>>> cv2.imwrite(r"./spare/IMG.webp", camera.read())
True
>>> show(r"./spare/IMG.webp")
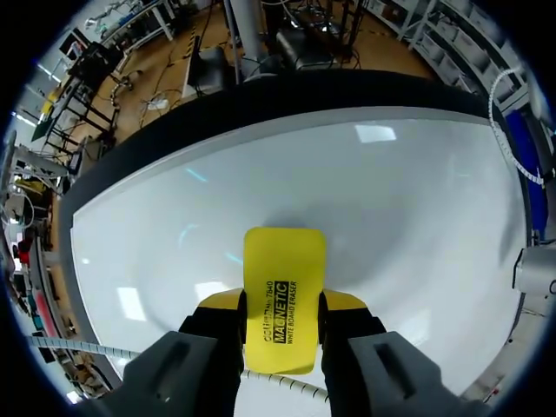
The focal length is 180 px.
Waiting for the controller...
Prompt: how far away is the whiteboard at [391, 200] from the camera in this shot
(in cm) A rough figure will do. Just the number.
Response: 13

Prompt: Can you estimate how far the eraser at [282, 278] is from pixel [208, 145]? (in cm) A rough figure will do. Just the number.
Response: 13

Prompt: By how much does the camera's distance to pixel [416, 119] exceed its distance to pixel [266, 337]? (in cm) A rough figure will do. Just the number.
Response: 5

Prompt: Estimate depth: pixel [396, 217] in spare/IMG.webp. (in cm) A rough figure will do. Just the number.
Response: 13

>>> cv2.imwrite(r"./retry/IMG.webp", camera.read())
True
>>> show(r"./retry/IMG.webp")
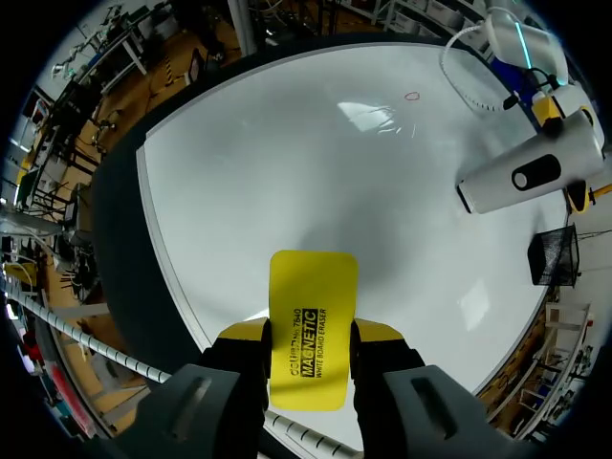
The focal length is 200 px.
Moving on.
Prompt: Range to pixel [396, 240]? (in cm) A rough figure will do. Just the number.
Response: 18

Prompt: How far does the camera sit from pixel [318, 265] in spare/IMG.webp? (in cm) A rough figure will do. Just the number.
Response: 10

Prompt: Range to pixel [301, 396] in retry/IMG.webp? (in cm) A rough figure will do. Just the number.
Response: 9

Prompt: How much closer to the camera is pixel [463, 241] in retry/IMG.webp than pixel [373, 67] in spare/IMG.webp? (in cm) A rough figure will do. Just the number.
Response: 78

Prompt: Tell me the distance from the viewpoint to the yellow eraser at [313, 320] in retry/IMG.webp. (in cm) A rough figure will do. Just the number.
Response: 10

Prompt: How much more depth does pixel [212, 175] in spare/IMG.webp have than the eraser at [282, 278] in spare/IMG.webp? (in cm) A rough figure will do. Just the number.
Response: 4

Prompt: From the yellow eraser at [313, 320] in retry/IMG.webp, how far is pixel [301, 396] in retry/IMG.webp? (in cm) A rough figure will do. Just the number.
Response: 5

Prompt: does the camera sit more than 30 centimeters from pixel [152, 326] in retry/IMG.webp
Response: no

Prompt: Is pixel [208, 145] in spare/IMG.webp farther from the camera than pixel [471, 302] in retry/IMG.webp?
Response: no

